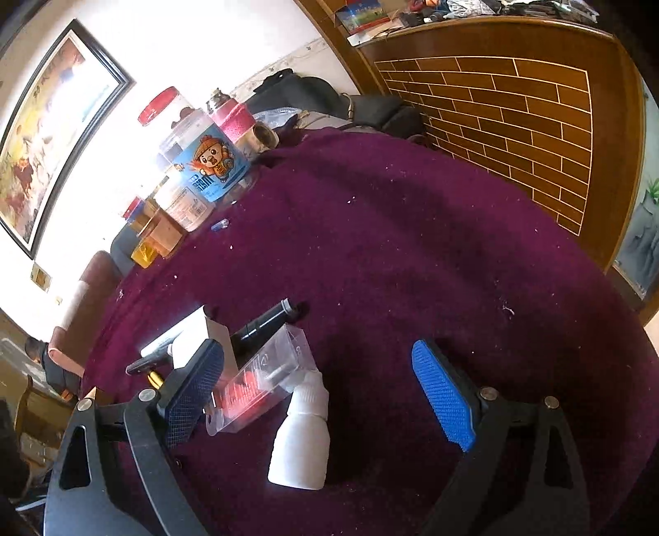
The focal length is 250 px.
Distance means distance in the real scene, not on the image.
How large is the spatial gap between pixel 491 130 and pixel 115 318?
3.879 feet

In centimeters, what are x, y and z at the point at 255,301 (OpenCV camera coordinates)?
(-5.2, 2.5, 21.0)

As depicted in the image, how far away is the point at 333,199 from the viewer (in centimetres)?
23.4

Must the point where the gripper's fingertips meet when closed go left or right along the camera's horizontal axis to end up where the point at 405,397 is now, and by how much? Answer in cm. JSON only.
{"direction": "right", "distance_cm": 4.1}

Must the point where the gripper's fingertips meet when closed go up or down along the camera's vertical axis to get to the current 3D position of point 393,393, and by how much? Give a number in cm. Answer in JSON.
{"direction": "down", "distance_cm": 2.2}

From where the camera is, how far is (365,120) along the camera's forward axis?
93.3 centimetres

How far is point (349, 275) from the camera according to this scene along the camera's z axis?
0.170 m

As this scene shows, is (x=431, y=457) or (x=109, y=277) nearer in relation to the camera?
(x=431, y=457)

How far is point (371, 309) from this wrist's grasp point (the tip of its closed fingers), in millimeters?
38

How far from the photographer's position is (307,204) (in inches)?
9.96

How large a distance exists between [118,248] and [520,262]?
1.929 metres

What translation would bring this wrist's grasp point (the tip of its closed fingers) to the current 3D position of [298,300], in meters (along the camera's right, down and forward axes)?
(-0.014, -0.016, 0.053)

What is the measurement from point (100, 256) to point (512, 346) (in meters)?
2.155

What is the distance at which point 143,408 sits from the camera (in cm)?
6.0

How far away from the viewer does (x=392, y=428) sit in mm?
98

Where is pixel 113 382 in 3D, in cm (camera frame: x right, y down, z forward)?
(-34.8, 19.0, 30.0)

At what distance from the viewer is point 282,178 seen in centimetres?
31.8

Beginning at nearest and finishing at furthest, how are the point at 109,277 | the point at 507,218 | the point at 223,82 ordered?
the point at 507,218 → the point at 223,82 → the point at 109,277

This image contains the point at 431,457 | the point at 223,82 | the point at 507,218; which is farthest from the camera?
the point at 223,82

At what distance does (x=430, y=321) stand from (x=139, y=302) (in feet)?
1.688

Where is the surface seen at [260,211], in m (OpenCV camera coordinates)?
(-0.069, -0.075, 0.306)

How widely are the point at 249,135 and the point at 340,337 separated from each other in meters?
0.406

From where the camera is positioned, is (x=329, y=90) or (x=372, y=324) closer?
(x=372, y=324)

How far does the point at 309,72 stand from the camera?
1256mm

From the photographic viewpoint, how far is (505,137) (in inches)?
20.29

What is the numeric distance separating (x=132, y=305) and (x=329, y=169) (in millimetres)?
494

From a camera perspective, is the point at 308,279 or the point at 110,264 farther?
the point at 110,264
